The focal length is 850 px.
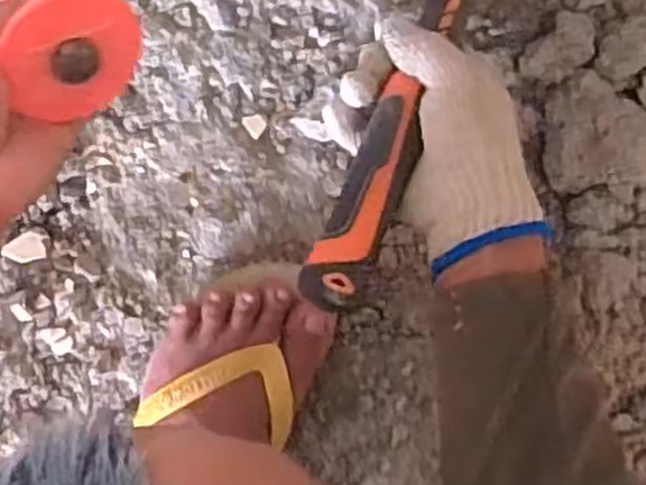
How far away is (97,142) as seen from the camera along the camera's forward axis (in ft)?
1.885

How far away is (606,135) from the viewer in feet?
1.929

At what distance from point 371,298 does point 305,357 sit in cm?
6.4

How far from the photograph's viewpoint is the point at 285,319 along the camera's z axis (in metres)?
0.580

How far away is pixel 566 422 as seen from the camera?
0.424 meters

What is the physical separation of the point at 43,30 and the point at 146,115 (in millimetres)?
161

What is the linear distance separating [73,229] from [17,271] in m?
0.049

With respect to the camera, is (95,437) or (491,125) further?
(491,125)

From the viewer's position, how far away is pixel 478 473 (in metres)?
0.429

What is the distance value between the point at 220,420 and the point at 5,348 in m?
0.166

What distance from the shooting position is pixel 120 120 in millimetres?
566

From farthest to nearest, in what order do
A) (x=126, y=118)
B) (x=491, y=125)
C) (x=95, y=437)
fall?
(x=126, y=118) → (x=491, y=125) → (x=95, y=437)

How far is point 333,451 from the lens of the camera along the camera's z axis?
628 millimetres

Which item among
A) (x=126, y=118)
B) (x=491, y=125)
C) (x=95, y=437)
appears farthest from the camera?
(x=126, y=118)

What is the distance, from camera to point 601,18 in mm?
588

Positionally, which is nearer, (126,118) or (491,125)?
(491,125)

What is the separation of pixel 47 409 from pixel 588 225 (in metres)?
0.405

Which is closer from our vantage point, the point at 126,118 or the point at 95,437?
the point at 95,437

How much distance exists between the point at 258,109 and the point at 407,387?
0.739ft

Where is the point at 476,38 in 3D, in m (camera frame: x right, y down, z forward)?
(0.105, -0.141, 0.594)

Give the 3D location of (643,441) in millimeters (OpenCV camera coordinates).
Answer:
(227, 141, 637)

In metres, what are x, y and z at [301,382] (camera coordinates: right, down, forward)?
(-0.016, 0.096, 0.592)

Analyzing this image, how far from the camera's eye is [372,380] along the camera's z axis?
619mm
